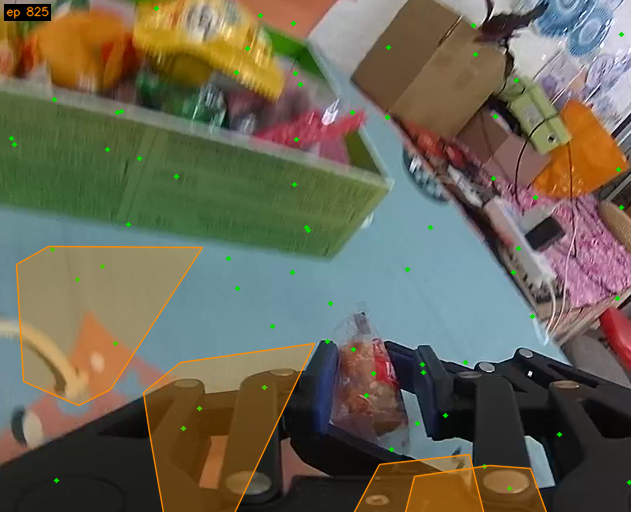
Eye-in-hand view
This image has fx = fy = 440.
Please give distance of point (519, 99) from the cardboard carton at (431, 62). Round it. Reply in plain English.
The distance of point (519, 99) from the cardboard carton at (431, 62) is about 0.30 metres.
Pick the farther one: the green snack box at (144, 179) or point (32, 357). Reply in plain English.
Looking at the green snack box at (144, 179) and point (32, 357), the one further back is the green snack box at (144, 179).
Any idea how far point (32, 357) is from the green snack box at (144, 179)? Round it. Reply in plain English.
Taking depth into account, point (32, 357) and the green snack box at (144, 179) are 0.09 metres apart.
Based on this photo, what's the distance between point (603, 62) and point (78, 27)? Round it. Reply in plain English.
The distance separating point (603, 62) and point (78, 27) is roughly 1.62 metres.
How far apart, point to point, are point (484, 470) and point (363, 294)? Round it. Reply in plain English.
The segment joining point (484, 470) and point (363, 294) has a length of 0.22 metres.
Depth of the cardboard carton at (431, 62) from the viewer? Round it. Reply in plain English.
The cardboard carton at (431, 62) has a depth from the camera of 0.73 metres.
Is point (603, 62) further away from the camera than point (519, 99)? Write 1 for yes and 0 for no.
1
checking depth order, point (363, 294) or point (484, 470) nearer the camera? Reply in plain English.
Of the two, point (363, 294) and point (484, 470), the one nearest the camera is point (484, 470).
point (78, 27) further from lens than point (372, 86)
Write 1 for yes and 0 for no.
0
